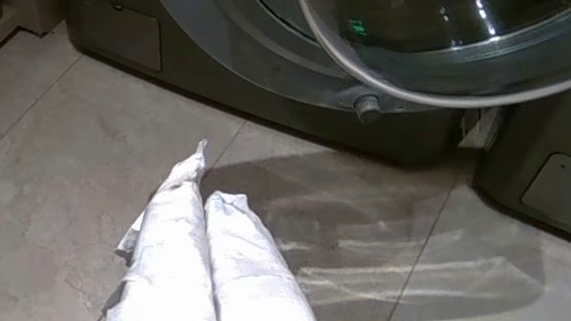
real distance pixel x=275, y=158 to pixel x=98, y=50: 14.6 inches
farther from viewpoint pixel x=36, y=293 vs pixel x=282, y=167: pixel x=282, y=167
pixel x=44, y=298 depth (from camera): 32.9 inches
camera-to-pixel x=56, y=141 distance: 40.1 inches
